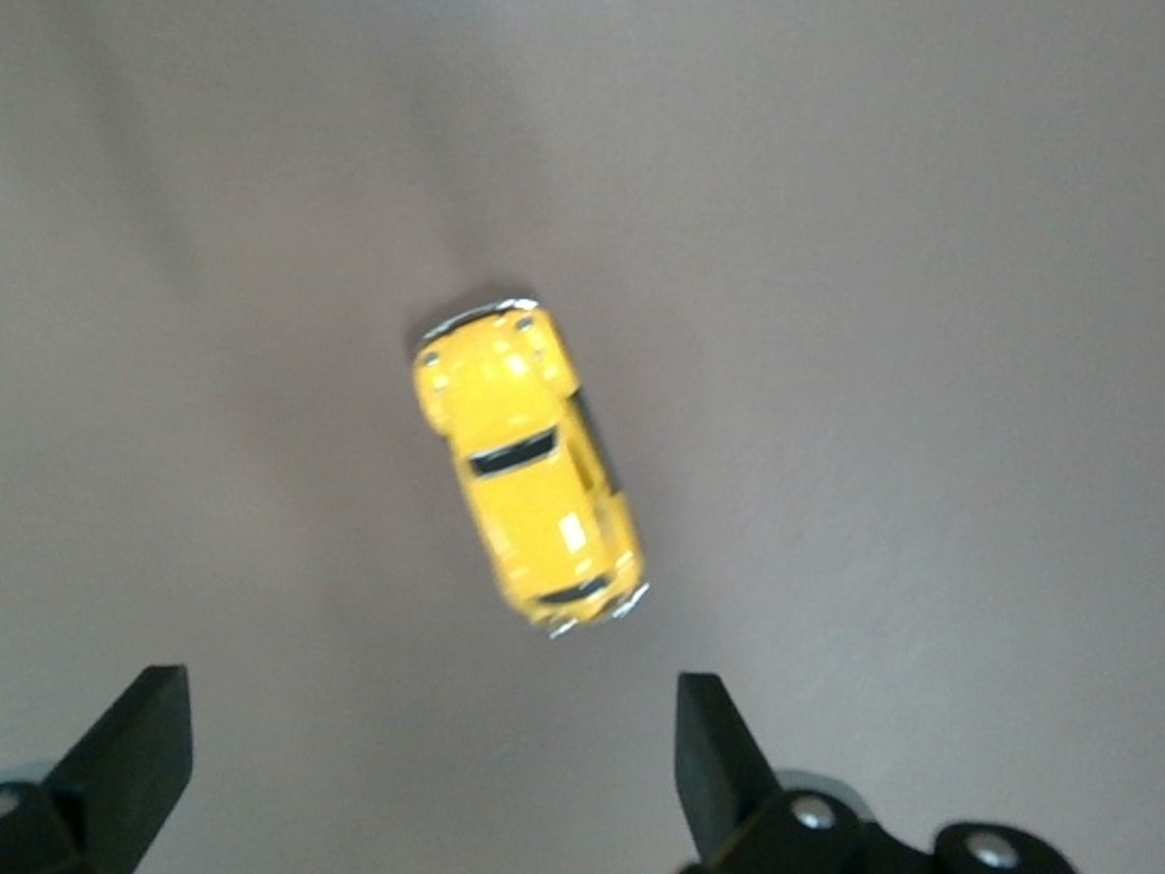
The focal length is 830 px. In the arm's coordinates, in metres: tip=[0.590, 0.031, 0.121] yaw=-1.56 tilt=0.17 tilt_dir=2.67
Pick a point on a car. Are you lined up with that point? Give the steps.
Car: pixel (529, 464)
Going straight down, the gripper lands at: (479, 506)
Error right in the image ≈ 0.015 m
Error up in the image ≈ 0.014 m
Image right, in the arm's axes = (cos(yaw), sin(yaw)) = (cos(-1.56), sin(-1.56)) = (0.011, -1.000)
Image up, in the arm's axes = (-sin(yaw), cos(yaw)) = (1.000, 0.011)
Move = error right × image right + error up × image up = 0.015 × (0.011, -1.000) + 0.014 × (1.000, 0.011) = (0.014, -0.015) m
Goal = tip + move = (0.590, 0.031) + (0.014, -0.015) = (0.604, 0.016) m
Distance to move = √(0.014² + (-0.015)²) = 0.021 m
Lined up (within 0.02 m)? 0.021 ≥ 0.02, so no
